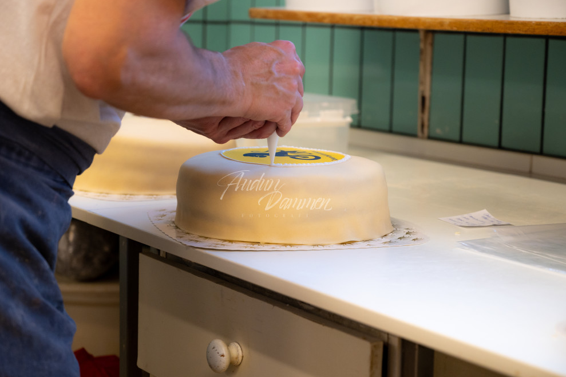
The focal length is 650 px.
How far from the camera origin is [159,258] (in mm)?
1065

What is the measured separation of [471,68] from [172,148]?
799 mm

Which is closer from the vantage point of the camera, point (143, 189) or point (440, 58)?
point (143, 189)

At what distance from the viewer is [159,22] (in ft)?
2.14

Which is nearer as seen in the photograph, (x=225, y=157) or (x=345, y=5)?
(x=225, y=157)

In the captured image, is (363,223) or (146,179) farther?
(146,179)

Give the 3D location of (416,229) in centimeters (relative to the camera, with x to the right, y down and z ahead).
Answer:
(22, 7, 107)

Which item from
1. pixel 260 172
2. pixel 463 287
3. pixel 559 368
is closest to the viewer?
pixel 559 368

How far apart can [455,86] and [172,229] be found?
95cm

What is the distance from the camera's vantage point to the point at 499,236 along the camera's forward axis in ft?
3.38

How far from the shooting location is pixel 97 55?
63 centimetres

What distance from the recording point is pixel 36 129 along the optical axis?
2.36 ft

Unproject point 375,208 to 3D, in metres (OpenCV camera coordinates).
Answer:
(0.14, 0.03, 1.01)

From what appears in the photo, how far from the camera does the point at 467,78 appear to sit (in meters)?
1.65

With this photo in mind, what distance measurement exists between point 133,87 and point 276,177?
1.15 feet

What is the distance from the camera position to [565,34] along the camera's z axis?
1.12m

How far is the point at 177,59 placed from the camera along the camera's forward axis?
689 millimetres

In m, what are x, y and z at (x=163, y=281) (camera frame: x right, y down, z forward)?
(-0.19, 0.15, 1.05)

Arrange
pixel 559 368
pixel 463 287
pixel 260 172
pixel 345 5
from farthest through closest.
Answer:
pixel 345 5 → pixel 260 172 → pixel 463 287 → pixel 559 368

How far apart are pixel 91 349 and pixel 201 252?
34.2 inches

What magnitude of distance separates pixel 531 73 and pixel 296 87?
0.83 metres

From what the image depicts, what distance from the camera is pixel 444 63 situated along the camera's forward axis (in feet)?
5.57

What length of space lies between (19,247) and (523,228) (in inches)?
30.5
